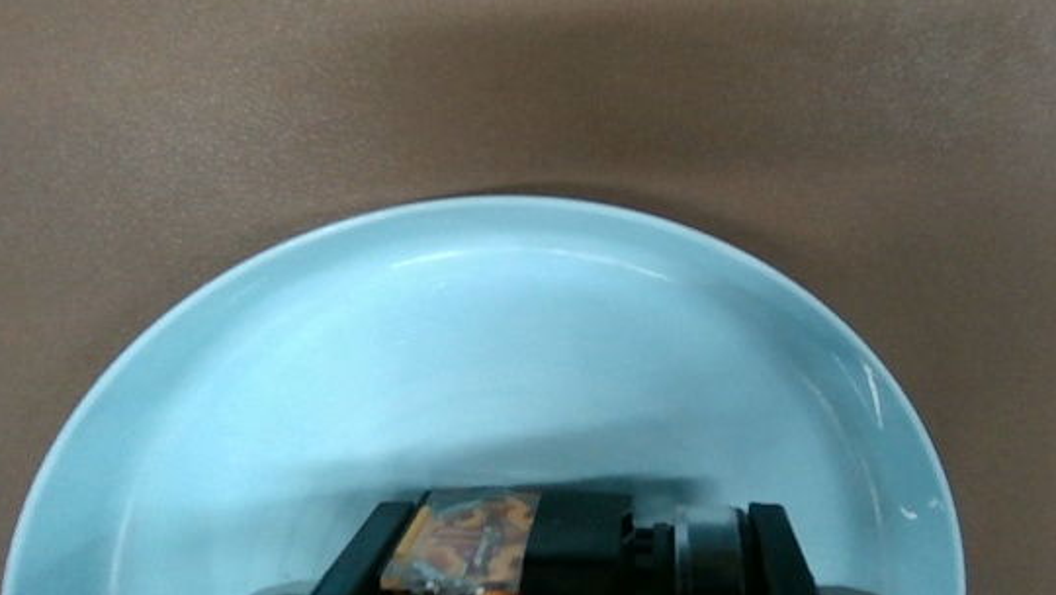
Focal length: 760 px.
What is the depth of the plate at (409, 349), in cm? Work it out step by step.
Real span ~ 15.6 cm
Edge pixels: (54, 443), (916, 414)
Span in the image = sqrt((916 - 54)**2 + (443 - 414)**2) = 862 px
Distance = focal length * real span / span in the image = 760 * 15.6 / 862 = 13.8 cm
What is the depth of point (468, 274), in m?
0.14
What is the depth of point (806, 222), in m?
0.16
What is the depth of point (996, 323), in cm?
16.5
